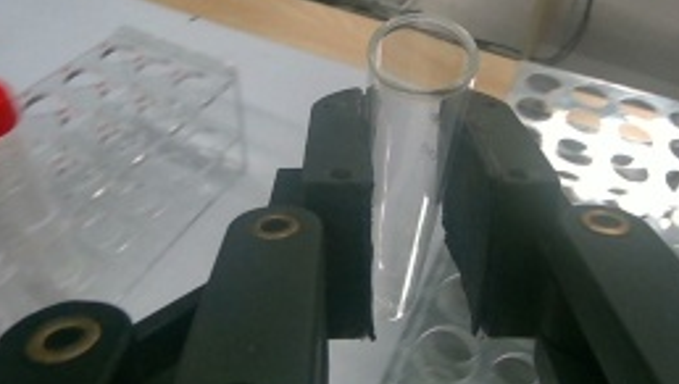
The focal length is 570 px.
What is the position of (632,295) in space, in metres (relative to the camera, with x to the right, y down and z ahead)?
(0.030, 0.011, 0.058)

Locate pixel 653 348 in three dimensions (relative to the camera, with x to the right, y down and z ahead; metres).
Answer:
(0.028, 0.014, 0.051)

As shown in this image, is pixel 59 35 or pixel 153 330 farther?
pixel 59 35

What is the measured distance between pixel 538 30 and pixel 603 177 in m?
1.497

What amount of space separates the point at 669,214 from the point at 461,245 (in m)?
0.177

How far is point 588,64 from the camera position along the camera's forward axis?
162.2cm

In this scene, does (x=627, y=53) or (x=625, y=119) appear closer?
(x=625, y=119)

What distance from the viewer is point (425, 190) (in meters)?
0.095

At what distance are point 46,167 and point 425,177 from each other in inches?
8.05

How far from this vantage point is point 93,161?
0.247 meters

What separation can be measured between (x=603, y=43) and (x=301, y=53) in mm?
1587

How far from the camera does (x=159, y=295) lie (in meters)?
0.282

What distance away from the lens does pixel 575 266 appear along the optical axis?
2.60 inches

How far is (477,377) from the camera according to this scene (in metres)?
0.180

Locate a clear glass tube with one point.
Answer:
(406, 161)

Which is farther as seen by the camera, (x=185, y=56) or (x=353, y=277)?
(x=185, y=56)

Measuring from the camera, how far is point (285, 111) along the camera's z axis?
0.378 metres

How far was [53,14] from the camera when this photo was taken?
0.451 meters
